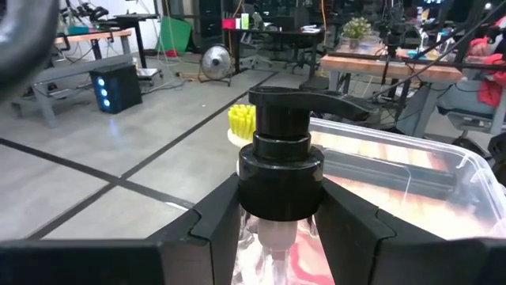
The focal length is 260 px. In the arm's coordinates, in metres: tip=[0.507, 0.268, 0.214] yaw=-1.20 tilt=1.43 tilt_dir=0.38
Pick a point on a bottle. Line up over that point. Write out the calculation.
Bottle: at (278, 197)
Spot straight below the gripper: (278, 189)
Gap right in the picture ~ -0.002 m
Gap up in the picture ~ -0.021 m
Picture right, in the arm's axes = (cos(yaw), sin(yaw)) = (cos(-1.20), sin(-1.20)) = (0.362, -0.932)
Picture up, in the arm's axes = (-sin(yaw), cos(yaw)) = (0.932, 0.362)
Move = gap right * picture right + gap up * picture up = -0.002 * (0.362, -0.932) + (-0.021) * (0.932, 0.362) = (-0.020, -0.006) m
Goal = tip + move = (0.507, 0.268) + (-0.020, -0.006) = (0.487, 0.262) m
Length of the move = sqrt((-0.020)**2 + (-0.006)**2) = 0.021 m
Already lined up (within 0.02 m)? 0.021 >= 0.02, so no
